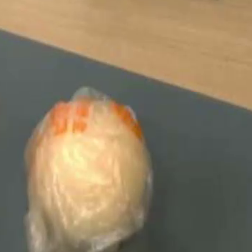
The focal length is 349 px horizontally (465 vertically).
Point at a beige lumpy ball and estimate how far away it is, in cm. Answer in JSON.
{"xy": [86, 177], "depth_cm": 20.1}
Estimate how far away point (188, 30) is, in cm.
38.2
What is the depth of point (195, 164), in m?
0.265
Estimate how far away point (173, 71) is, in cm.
34.1
